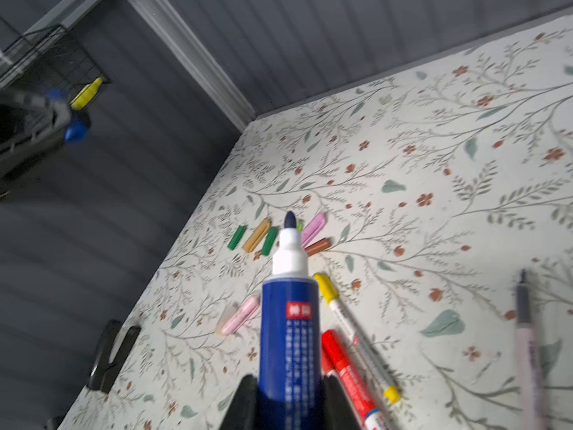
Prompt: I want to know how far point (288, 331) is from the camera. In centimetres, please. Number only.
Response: 7.9

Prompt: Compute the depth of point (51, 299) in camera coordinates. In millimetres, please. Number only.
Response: 549

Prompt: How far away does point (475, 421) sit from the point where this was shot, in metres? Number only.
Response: 0.186

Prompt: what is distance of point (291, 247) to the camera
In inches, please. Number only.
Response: 3.7

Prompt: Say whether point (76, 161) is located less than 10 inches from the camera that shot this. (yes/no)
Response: No.

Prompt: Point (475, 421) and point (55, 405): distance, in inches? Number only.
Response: 27.8

